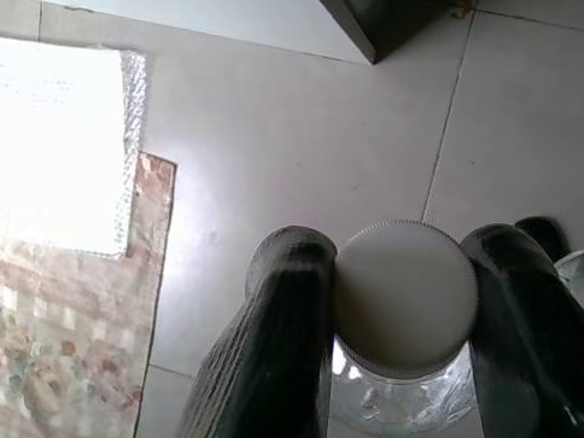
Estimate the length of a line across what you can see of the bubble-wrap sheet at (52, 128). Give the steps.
Actual size ≈ 29.0 cm
Edge pixels: (40, 243), (62, 46)
Size in the image = √((62 − 40)² + (243 − 46)²) = 198 px
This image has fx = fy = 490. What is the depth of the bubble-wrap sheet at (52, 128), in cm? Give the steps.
Depth = focal length × actual size ÷ size in the image = 490 × 29.0 ÷ 198 = 71.8 cm
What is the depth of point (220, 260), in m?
0.695
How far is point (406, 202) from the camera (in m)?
0.637
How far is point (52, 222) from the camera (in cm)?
72.3
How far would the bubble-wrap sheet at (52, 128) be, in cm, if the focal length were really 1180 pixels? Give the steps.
Depth = focal length × actual size ÷ size in the image = 1180 × 29.0 ÷ 198 = 172.8 cm
